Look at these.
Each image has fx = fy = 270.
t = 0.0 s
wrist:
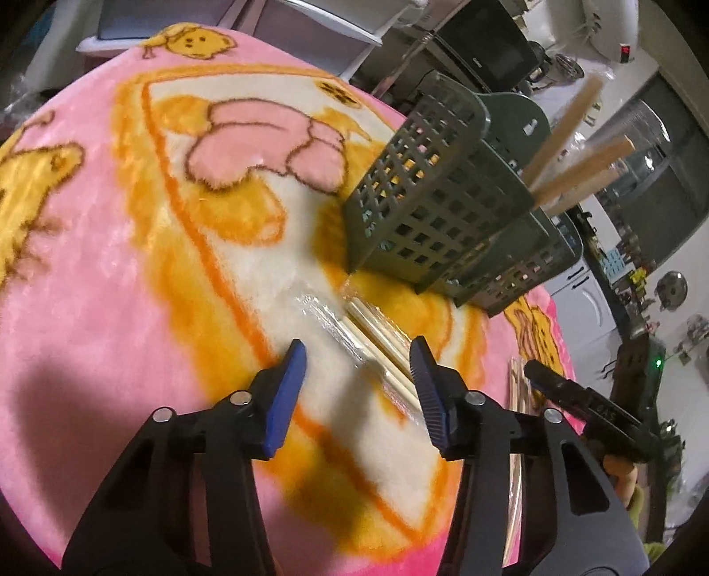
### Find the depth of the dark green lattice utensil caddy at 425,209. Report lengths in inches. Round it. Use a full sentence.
The dark green lattice utensil caddy at 425,209 appears at a camera distance of 5 inches.

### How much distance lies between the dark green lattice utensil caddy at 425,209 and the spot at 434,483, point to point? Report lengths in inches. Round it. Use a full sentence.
The spot at 434,483 lies at a distance from the dark green lattice utensil caddy at 425,209 of about 6 inches.

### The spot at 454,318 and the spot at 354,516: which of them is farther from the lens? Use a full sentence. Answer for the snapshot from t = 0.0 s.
Of the spot at 454,318 and the spot at 354,516, the camera is farther from the spot at 454,318.

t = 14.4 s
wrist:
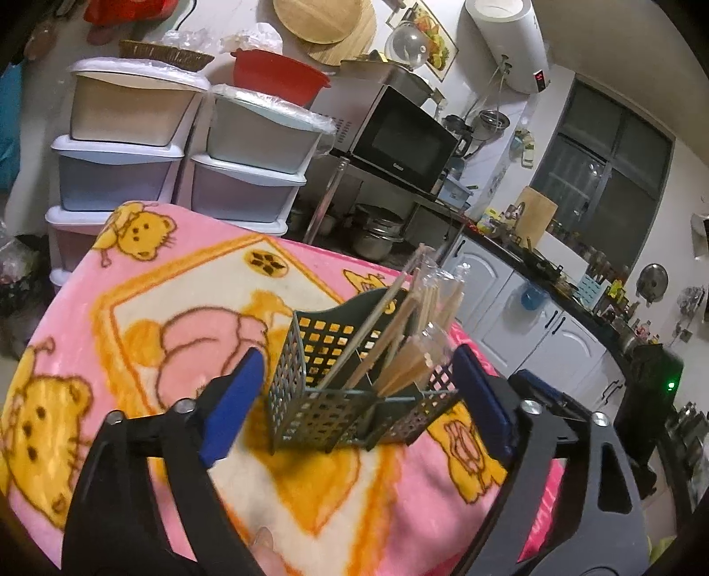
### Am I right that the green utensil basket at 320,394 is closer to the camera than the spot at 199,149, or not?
yes

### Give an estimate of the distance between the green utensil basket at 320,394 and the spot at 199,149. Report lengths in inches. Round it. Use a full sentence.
Taking depth into account, the green utensil basket at 320,394 and the spot at 199,149 are 24 inches apart.

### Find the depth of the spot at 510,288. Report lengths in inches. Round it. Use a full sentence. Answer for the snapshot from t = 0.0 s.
From the look of it, the spot at 510,288 is 9 inches from the camera.

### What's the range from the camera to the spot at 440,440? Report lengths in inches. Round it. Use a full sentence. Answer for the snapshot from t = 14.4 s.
The scene depth at the spot at 440,440 is 12 inches.

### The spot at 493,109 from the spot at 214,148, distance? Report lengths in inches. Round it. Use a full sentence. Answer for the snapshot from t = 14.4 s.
Measured in 3D, the distance from the spot at 493,109 to the spot at 214,148 is 80 inches.

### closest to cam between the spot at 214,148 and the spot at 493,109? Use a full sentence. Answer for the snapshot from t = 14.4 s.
Comparing how far the spot at 214,148 and the spot at 493,109 are from the camera, the nearer is the spot at 214,148.

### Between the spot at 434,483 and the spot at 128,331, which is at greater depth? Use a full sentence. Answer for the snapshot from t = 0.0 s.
Seen from the camera, of the spot at 434,483 and the spot at 128,331 the further one is the spot at 434,483.

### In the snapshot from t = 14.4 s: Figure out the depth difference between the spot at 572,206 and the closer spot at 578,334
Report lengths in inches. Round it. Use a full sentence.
Relative to the spot at 578,334, the spot at 572,206 is further back by 20 inches.

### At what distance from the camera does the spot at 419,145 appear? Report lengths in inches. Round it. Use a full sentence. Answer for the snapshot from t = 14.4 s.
The distance between the lens and the spot at 419,145 is 33 inches.

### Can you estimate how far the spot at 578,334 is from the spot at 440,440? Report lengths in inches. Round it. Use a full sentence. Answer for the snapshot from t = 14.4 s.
The 3D distance between the spot at 440,440 and the spot at 578,334 comes to 59 inches.

